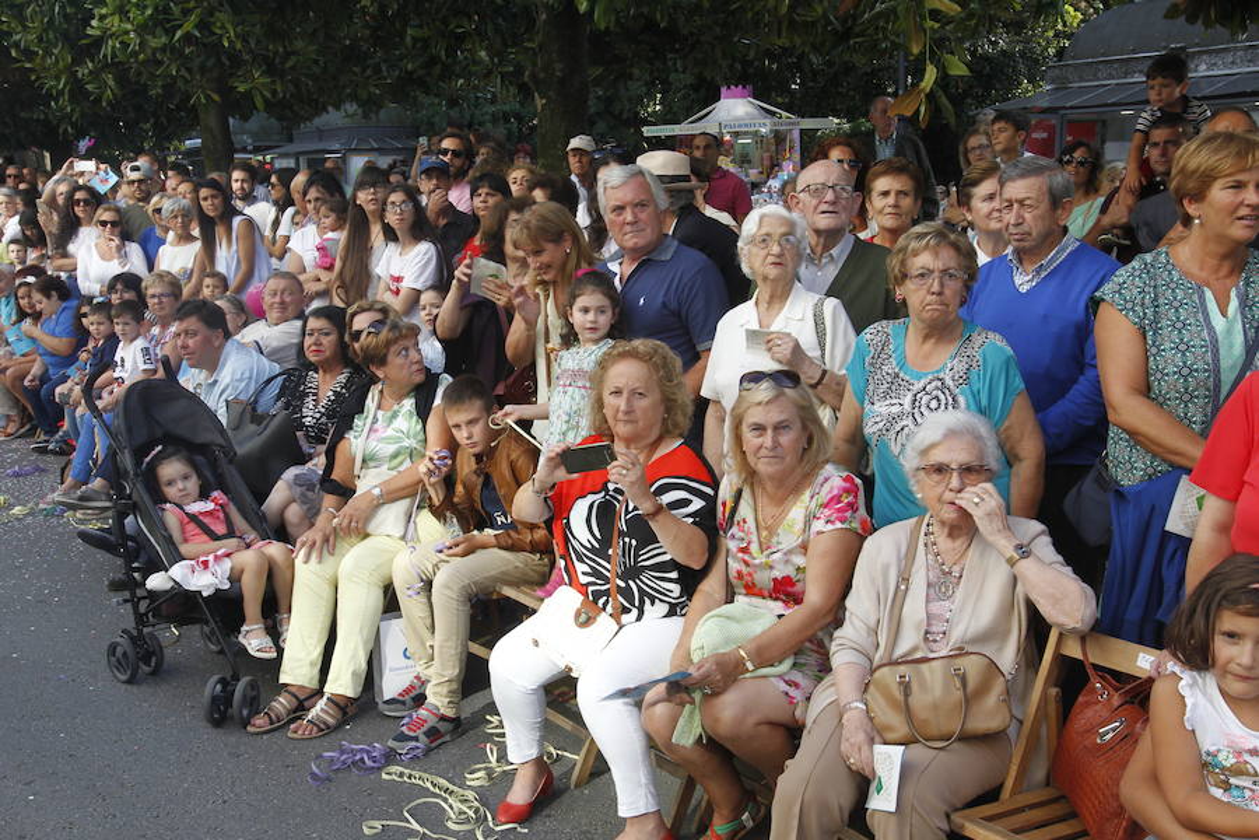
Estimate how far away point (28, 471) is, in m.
9.414
